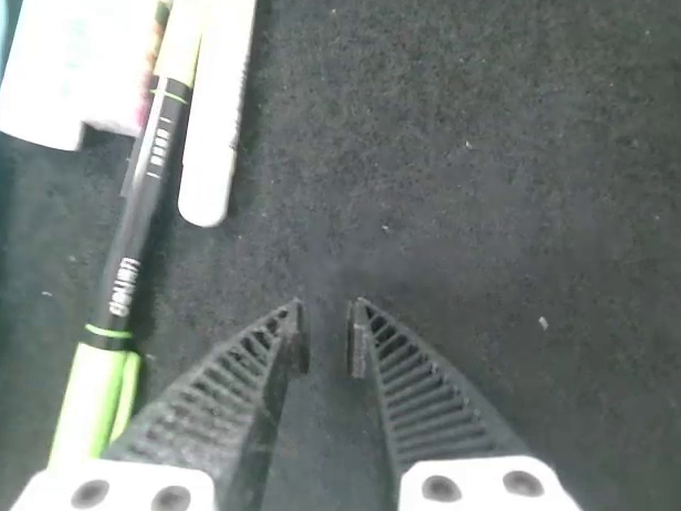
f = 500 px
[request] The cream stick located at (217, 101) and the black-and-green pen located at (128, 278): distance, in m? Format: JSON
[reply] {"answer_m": 0.06}
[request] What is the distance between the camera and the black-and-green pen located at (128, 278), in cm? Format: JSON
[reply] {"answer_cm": 15}
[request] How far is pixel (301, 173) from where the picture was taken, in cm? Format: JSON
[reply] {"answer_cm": 15}
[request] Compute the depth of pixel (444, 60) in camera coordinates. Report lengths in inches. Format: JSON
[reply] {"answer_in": 6}
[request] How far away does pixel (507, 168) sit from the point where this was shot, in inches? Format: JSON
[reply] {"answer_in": 6}
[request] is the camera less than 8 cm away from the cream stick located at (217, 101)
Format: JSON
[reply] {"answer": false}
